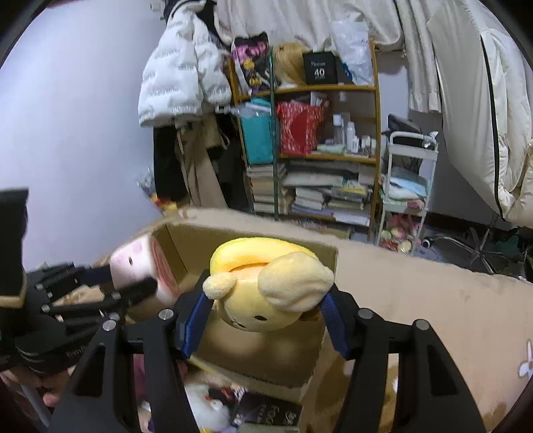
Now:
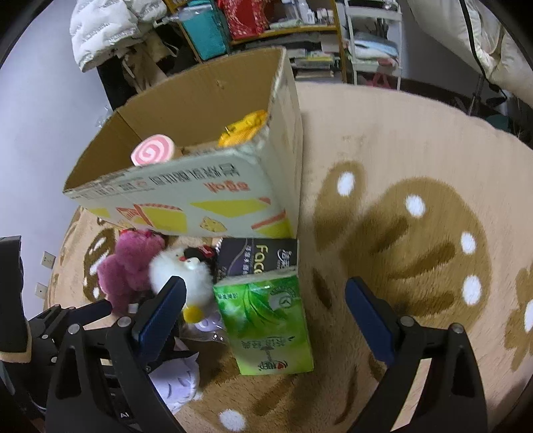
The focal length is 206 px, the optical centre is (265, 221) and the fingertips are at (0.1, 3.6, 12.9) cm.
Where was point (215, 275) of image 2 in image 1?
[233, 416]
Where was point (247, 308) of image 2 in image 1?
out of view
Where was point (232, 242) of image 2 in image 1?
[251, 398]
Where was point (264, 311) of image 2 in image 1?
out of view
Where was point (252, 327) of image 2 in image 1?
out of view
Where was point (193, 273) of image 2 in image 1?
[217, 413]
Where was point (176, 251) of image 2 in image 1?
[202, 388]
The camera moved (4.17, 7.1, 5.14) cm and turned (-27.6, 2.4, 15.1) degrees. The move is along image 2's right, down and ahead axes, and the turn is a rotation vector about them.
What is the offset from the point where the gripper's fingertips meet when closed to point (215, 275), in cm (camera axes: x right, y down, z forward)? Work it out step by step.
Same point in image 1: (233, 416)
Lens distortion: too large to triangulate
Estimated depth ≈ 15.4 cm
Right of the camera ≈ -3.9 cm
Down from the camera ≈ 4.3 cm
From the fingertips = (right, down, depth) − fingertips = (-3.9, 4.3, 15.4) − (0.1, 3.6, 12.9) = (-4.0, 0.7, 2.5) cm
Between the fingers? no
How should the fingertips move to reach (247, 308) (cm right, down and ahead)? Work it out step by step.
Same point in image 1: out of view, so can't triangulate
Estimated depth ≈ 11.4 cm
Right of the camera ≈ -1.1 cm
Down from the camera ≈ 5.2 cm
From the fingertips = (right, down, depth) − fingertips = (-1.1, 5.2, 11.4) − (0.1, 3.6, 12.9) = (-1.2, 1.6, -1.5) cm
Between the fingers? maybe
